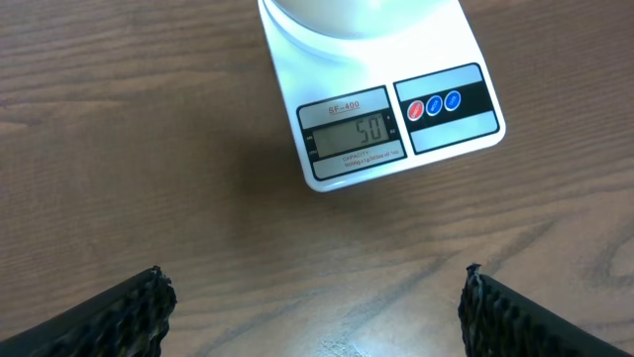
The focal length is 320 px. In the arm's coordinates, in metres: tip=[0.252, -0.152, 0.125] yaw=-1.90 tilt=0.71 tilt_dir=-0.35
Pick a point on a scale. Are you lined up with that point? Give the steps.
Scale: at (390, 99)
Spot straight below the gripper: (313, 275)
Error right in the image ≈ 0.053 m
Error up in the image ≈ 0.123 m
Image right, in the arm's axes = (cos(yaw), sin(yaw)) = (cos(-1.90), sin(-1.90)) = (-0.323, -0.946)
Image up, in the arm's axes = (-sin(yaw), cos(yaw)) = (0.946, -0.323)
Move = error right * image right + error up * image up = 0.053 * (-0.323, -0.946) + 0.123 * (0.946, -0.323) = (0.099, -0.090) m
Target = tip + move = (0.252, -0.152) + (0.099, -0.090) = (0.351, -0.242) m
Length of the move = sqrt(0.099^2 + (-0.090)^2) = 0.134 m
Lined up (within 0.02 m)? 0.134 >= 0.02, so no
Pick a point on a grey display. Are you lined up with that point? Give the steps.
Grey display: at (362, 132)
Spot straight below the gripper: (313, 275)
Error right in the image ≈ 0.033 m
Error up in the image ≈ 0.099 m
Image right, in the arm's axes = (cos(yaw), sin(yaw)) = (cos(-1.90), sin(-1.90)) = (-0.323, -0.946)
Image up, in the arm's axes = (-sin(yaw), cos(yaw)) = (0.946, -0.323)
Move = error right * image right + error up * image up = 0.033 * (-0.323, -0.946) + 0.099 * (0.946, -0.323) = (0.083, -0.063) m
Target = tip + move = (0.252, -0.152) + (0.083, -0.063) = (0.335, -0.215) m
Length of the move = sqrt(0.083^2 + (-0.063)^2) = 0.104 m
Lined up (within 0.02 m)? 0.104 >= 0.02, so no
